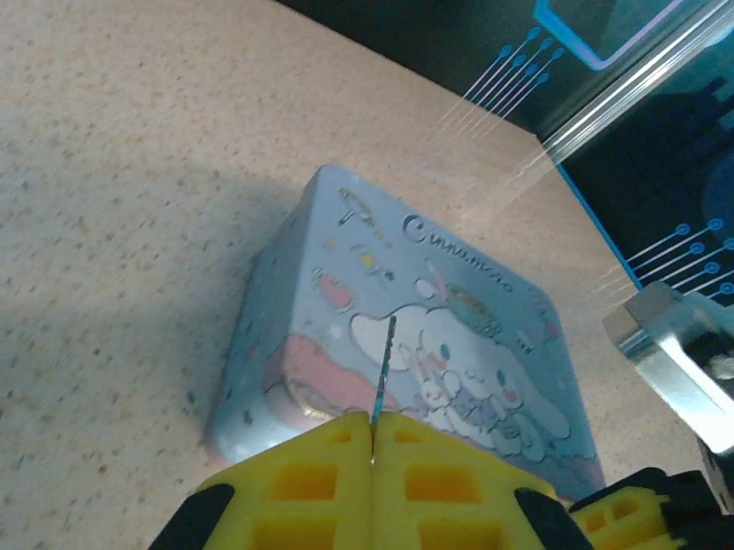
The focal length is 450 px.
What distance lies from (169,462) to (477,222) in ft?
1.218

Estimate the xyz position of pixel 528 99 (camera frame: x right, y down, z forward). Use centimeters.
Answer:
(26.8, -29.2, 73.9)

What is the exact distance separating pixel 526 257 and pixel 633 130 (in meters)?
0.468

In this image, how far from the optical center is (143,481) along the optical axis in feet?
0.538

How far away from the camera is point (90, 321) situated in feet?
0.600

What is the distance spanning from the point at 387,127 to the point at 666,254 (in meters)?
0.557

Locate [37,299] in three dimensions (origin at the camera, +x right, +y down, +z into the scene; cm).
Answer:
(-13.1, 1.0, 17.5)

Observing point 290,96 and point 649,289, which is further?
point 290,96

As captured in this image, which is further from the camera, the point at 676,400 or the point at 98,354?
the point at 98,354

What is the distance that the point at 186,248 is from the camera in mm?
231

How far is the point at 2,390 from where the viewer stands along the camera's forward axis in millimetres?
154

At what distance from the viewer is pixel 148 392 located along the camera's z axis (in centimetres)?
18.2

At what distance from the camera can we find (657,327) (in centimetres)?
11.7

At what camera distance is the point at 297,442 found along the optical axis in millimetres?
77

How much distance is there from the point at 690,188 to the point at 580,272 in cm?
30.7

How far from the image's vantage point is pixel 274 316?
0.551 ft

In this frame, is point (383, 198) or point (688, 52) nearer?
point (383, 198)
